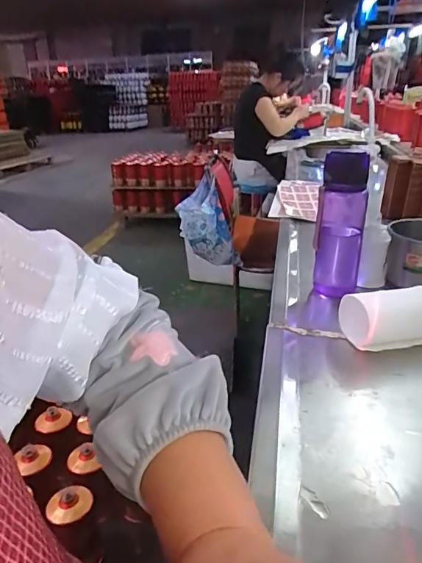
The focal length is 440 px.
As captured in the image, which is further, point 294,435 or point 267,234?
point 267,234

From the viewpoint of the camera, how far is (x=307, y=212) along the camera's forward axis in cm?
111.2

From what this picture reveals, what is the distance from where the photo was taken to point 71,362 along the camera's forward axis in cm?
29.1

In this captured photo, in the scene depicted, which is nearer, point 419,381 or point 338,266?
point 419,381

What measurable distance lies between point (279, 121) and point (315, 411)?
231.7 cm

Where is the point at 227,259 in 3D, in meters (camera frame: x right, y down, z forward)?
(0.057, -0.075, 1.517)

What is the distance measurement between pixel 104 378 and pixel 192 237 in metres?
1.18

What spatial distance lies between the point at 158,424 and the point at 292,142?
2.21 metres

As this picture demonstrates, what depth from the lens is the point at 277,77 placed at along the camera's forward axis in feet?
7.80

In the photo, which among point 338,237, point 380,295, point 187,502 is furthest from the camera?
point 338,237

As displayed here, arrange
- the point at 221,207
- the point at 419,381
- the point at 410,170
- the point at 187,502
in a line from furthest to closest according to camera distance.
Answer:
the point at 221,207 > the point at 410,170 > the point at 419,381 > the point at 187,502

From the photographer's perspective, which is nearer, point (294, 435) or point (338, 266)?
point (294, 435)

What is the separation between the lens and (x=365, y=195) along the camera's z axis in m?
0.65

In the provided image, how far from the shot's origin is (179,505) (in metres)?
0.24

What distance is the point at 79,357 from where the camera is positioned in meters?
0.29

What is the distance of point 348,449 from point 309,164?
1.68m

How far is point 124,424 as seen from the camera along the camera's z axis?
10.69 inches

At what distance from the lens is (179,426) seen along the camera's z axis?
10.72 inches

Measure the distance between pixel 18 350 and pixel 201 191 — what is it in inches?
48.65

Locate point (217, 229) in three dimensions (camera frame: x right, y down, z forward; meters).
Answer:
(0.021, -0.175, 1.480)

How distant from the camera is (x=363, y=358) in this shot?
57.0 centimetres

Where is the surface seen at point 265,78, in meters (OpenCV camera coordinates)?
(0.293, -1.104, 2.381)

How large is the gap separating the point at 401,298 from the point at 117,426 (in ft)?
1.54
